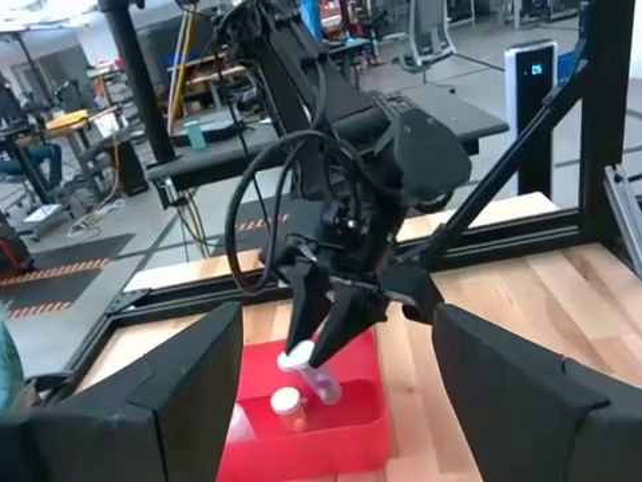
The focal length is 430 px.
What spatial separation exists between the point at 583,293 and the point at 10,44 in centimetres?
512.7

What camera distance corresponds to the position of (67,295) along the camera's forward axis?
2.637 metres

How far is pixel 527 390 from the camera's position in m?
0.071

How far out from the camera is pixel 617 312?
0.470 m

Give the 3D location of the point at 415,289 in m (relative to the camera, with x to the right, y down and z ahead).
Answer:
(0.071, 0.037, 0.333)

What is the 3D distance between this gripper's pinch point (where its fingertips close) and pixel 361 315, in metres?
0.273

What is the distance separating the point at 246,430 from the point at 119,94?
4626mm

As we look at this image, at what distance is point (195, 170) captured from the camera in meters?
0.933

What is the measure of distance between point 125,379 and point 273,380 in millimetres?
417

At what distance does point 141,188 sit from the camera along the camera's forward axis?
13.662ft

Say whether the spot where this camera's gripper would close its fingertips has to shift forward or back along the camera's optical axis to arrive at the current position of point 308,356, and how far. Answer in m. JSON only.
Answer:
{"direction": "forward", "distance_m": 0.265}

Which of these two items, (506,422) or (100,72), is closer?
(506,422)

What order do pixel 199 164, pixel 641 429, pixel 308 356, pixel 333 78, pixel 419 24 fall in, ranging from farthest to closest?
pixel 419 24
pixel 199 164
pixel 333 78
pixel 308 356
pixel 641 429

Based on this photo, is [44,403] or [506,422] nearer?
[506,422]

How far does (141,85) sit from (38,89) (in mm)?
4216

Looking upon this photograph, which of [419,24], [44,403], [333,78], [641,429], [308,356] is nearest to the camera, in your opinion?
[641,429]

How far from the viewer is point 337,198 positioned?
0.365 m

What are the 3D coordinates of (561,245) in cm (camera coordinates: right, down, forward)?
(31.7, 0.6, 58.7)

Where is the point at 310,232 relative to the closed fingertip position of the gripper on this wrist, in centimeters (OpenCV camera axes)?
(-1.4, -2.7, 26.0)

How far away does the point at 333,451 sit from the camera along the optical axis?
355 millimetres

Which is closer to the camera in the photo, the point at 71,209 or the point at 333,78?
the point at 333,78

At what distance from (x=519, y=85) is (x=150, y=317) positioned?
145.6cm

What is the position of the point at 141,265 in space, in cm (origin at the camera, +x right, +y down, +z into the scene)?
(-117.8, 16.2, 277.7)

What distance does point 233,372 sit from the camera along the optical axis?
93 mm

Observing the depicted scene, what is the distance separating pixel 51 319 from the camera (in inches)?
95.62

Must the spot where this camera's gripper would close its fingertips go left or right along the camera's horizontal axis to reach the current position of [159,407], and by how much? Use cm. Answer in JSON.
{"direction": "left", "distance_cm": 2.7}

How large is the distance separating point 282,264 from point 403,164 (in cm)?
15.3
